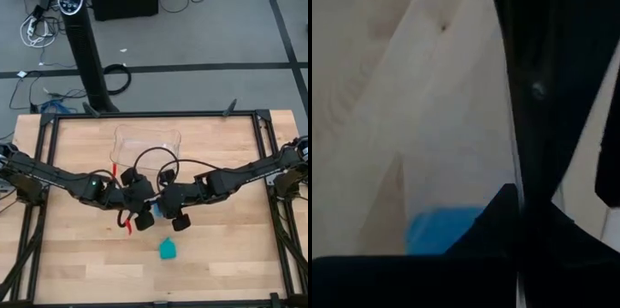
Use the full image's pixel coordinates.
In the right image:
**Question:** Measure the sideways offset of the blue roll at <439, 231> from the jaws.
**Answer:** left 47 millimeters

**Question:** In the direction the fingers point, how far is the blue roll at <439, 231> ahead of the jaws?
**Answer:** 100 millimeters

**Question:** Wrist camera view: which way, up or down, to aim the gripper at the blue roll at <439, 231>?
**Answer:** down

